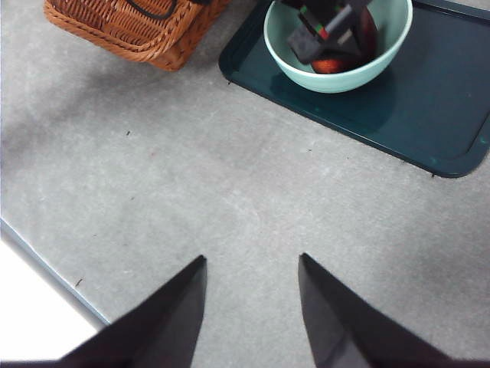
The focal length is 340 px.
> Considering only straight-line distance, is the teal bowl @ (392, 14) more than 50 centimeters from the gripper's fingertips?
No.
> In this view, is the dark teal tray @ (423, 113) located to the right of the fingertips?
Yes.
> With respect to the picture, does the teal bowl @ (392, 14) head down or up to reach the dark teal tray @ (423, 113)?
down
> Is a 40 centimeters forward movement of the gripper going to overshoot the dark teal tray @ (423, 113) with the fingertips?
Yes.
